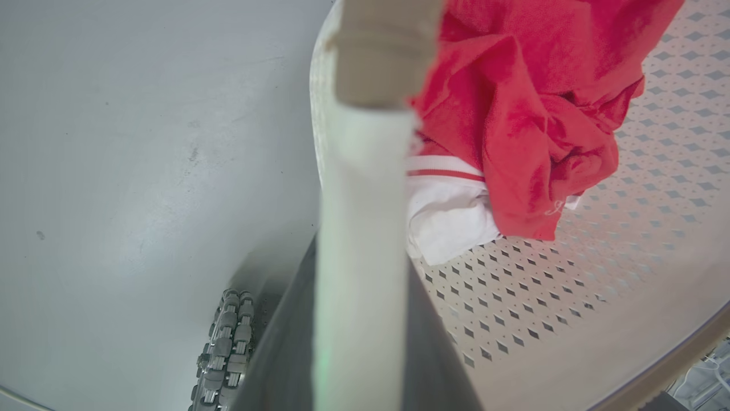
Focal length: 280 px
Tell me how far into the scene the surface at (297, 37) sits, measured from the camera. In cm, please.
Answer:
It's about 34.4 cm away.
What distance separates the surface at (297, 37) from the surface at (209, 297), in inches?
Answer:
roughly 17.3 in
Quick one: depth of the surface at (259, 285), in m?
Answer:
I'd say 0.504 m.
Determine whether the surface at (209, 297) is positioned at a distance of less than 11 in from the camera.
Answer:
No
